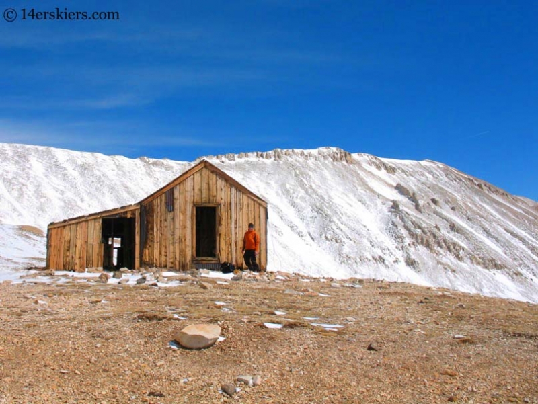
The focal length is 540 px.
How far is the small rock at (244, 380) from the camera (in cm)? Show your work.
Edge pixels: (237, 378), (252, 381)
Actual size ≈ 18.1 cm
Size in pixels = sqrt((252 - 237)^2 + (381 - 378)^2) = 15 px
Distance = focal length * actual size / size in pixels = 540 * 18.1 / 15 = 651.6 cm
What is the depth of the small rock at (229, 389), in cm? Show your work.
Edge pixels: (220, 389), (236, 389)
Actual size ≈ 17.0 cm
Size in pixels = 236 - 220 = 16 px
Distance = focal length * actual size / size in pixels = 540 * 17.0 / 16 = 573.8 cm
